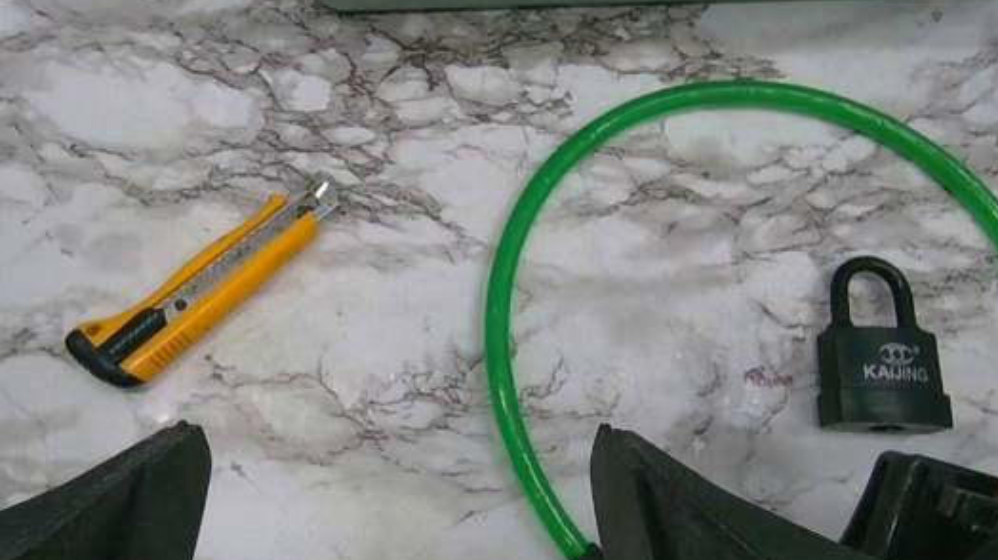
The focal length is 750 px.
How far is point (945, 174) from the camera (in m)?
0.394
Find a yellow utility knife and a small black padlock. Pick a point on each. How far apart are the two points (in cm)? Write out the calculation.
Yellow utility knife: at (200, 290), depth: about 34.8 cm
Small black padlock: at (886, 353), depth: about 35.1 cm
Difference in the image plane: about 32.4 cm
Depth difference = 35.1 - 34.8 = 0.3 cm
Total distance = sqrt(difference in the image plane^2 + depth difference^2) = sqrt(32.4^2 + 0.3^2) = 32.4 cm
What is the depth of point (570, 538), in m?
0.335
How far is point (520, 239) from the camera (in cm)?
36.7
